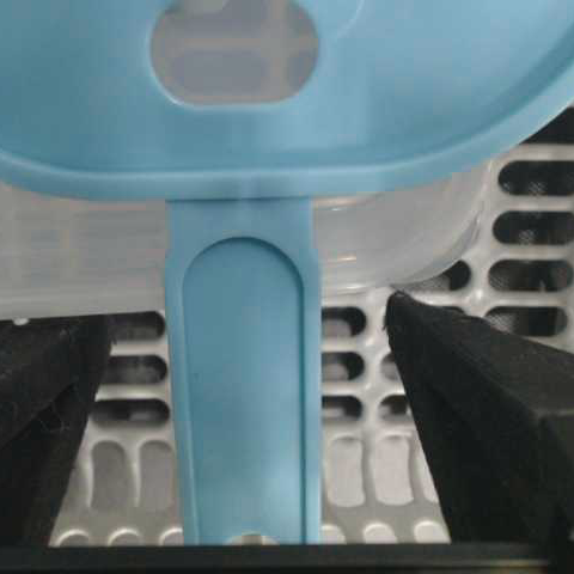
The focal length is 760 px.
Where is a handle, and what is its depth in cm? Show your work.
Location: (244, 395)
Opposite edges: (170, 373), (320, 370)
Apparent size = √((320 - 170)² + (373 - 370)²) = 150 px
Actual size ≈ 2.6 cm
Distance = focal length · actual size / apparent size = 760 · 2.6 / 150 = 13.2 cm
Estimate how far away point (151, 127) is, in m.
0.12
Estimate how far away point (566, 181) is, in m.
0.21
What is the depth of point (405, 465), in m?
0.24
